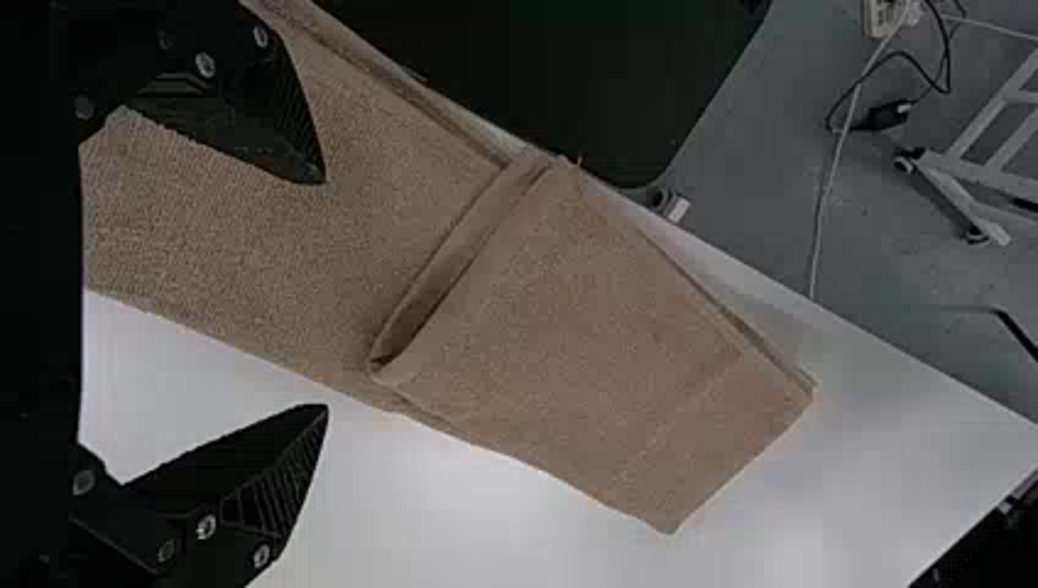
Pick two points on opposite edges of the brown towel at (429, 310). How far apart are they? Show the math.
Actual size ~ 16.1 cm
Edges: (388, 409), (497, 151)
Size in the image = sqrt((497 - 388)**2 + (409 - 151)**2) = 280 px
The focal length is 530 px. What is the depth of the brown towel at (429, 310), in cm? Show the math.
Depth = focal length * actual size / size in the image = 530 * 16.1 / 280 = 30.5 cm
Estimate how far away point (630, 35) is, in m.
0.729
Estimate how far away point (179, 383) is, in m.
0.291
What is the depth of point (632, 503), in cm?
40.9
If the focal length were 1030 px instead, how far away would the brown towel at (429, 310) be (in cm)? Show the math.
Depth = focal length * actual size / size in the image = 1030 * 16.1 / 280 = 59.2 cm
